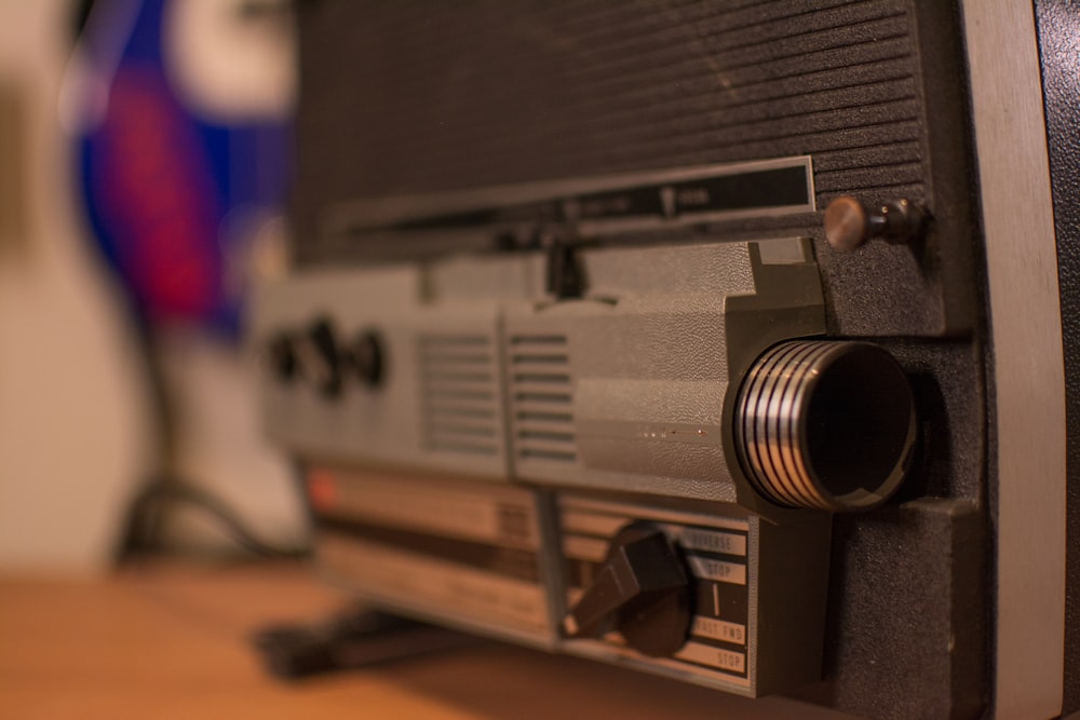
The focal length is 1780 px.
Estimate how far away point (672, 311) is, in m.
0.367
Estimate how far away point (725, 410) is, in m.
0.354
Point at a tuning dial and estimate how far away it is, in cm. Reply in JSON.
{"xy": [637, 594], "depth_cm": 37.2}
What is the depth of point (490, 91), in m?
0.454
